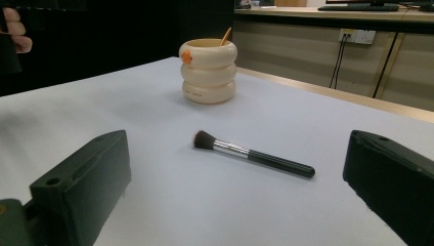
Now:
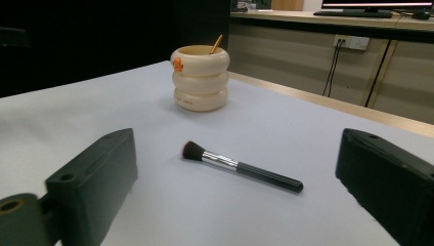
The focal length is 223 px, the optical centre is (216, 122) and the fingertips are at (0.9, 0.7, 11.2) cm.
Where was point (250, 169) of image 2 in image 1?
[262, 156]
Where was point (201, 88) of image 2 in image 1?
[209, 80]
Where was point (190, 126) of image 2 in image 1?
[200, 117]
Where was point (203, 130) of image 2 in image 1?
[212, 121]
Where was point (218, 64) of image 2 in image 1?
[226, 55]
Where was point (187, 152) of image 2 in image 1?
[199, 141]
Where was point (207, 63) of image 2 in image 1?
[215, 54]
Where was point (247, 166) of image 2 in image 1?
[258, 153]
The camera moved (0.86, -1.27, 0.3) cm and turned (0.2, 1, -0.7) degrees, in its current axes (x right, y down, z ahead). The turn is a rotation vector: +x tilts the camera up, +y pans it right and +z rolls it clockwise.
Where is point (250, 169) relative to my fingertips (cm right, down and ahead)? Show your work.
Same point in image 1: (262, 156)
Lens distortion: small
Corrected for the turn = (262, 156) rotated by (-0.2, -1, 0.7) degrees = (258, 157)
Shift in y = 157 − 169 = -12 px
Pixels from centre = 157 − 122 = 35 px
Depth = (focal length × move down − pixels from centre × move ahead) ÷ shift = (223 × (-1.27) − 35 × 0.3) ÷ (-12) = (-283.21 − 10.5) ÷ (-12) = -293.71 ÷ (-12) = 24.5 cm
Right of the camera = (x − centre x) × depth ÷ focal length = (250 − 216) × 24.5 ÷ 223 = 3.7 cm
Down from the camera = (y − centre y) × depth ÷ focal length = (169 − 122) × 24.5 ÷ 223 = 5.2 cm
From the fingertips = (right, down, depth) − fingertips = (3.7, 5.2, 24.5) − (0.9, 0.7, 11.2) = (2.8, 4.5, 13.3) cm
Is that point where the fingertips would close? no
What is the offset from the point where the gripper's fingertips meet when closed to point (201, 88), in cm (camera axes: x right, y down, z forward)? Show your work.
Same point in image 1: (209, 80)
Lens distortion: small
Corrected for the turn = (209, 80) rotated by (-0.2, -1, 0.7) degrees = (206, 81)
Shift in y = 81 − 88 = -7 px, too small to triangulate
Estimated depth ≈ 36.8 cm
Right of the camera = (x − centre x) × depth ÷ focal length = (201 − 216) × 36.8 ÷ 223 = -2.5 cm
Down from the camera = (y − centre y) × depth ÷ focal length = (88 − 122) × 36.8 ÷ 223 = -5.6 cm
From the fingertips = (right, down, depth) − fingertips = (-2.5, -5.6, 36.8) − (0.9, 0.7, 11.2) = (-3.4, -6.3, 25.6) cm
Is that point where the fingertips would close? no
